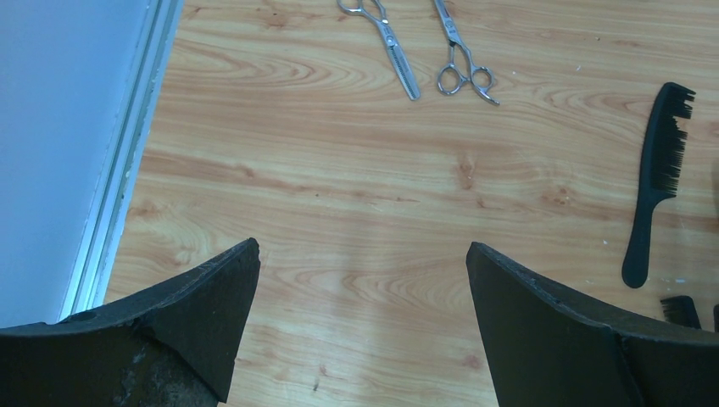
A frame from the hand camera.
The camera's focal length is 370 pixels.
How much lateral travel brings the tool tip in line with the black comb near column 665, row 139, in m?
Right 0.285 m
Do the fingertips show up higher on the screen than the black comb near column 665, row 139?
No
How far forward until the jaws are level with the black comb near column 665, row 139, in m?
0.187 m
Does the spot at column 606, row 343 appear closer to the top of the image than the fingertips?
No
